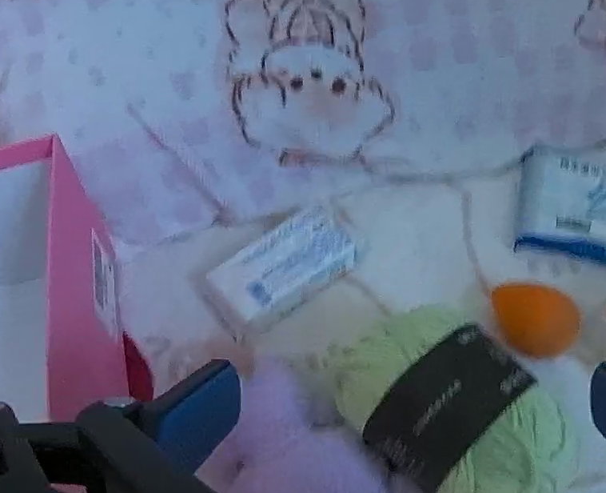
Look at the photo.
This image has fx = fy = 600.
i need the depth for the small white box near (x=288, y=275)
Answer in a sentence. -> The depth is 13.3 inches.
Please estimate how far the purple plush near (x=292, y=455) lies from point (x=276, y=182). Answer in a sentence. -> The distance is about 6.7 inches.
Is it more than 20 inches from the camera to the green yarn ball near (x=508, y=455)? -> Nope
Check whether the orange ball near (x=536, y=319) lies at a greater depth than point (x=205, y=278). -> Nope
